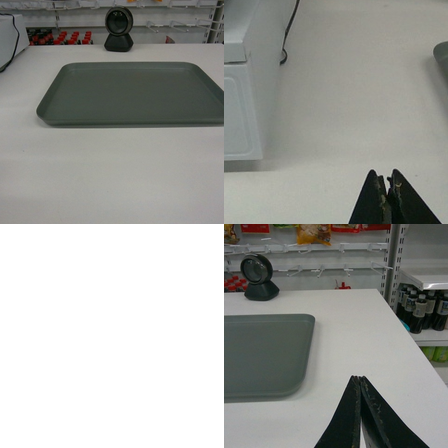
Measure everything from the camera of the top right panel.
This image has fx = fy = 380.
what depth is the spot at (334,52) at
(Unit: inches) approx. 18.5 in
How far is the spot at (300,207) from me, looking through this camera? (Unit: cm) approx. 26.3 cm
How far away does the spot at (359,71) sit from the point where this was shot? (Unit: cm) approx. 42.7 cm
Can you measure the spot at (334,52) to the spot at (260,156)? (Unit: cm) approx. 22.6 cm
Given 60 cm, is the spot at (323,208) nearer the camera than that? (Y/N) Y
